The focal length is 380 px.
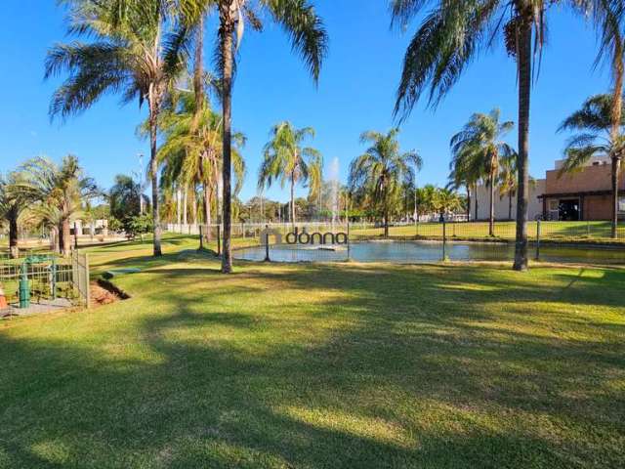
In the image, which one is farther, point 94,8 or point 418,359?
point 94,8

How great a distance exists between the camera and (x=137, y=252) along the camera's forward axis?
19531mm

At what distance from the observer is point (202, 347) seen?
4352mm

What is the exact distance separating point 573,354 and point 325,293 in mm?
4013

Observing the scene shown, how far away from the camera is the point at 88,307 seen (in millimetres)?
7043

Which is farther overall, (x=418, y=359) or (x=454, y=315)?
(x=454, y=315)

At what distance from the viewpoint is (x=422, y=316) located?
539 cm

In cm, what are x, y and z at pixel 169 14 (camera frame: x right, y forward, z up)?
(-296, 787, 456)

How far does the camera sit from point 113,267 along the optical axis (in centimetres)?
1283

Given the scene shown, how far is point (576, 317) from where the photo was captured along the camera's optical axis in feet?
17.1

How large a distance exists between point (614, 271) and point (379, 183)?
804 inches

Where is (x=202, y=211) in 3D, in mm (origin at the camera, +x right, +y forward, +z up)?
(-10678, 36906, 2231)

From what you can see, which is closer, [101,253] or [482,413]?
[482,413]

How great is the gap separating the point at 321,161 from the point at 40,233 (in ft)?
82.9

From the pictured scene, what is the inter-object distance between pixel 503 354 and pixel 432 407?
4.90 feet

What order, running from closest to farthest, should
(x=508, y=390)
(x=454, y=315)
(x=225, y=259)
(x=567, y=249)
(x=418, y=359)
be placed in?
(x=508, y=390)
(x=418, y=359)
(x=454, y=315)
(x=225, y=259)
(x=567, y=249)

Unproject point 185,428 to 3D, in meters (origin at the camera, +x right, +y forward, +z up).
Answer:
(-0.91, 2.71, -1.38)

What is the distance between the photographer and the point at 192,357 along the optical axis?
13.3 feet

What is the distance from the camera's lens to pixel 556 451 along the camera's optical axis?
2338 millimetres

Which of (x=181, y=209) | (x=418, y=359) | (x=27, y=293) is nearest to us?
(x=418, y=359)

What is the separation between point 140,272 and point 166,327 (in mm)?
6317

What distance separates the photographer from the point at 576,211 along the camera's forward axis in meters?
41.9

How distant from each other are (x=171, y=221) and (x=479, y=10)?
5285 cm
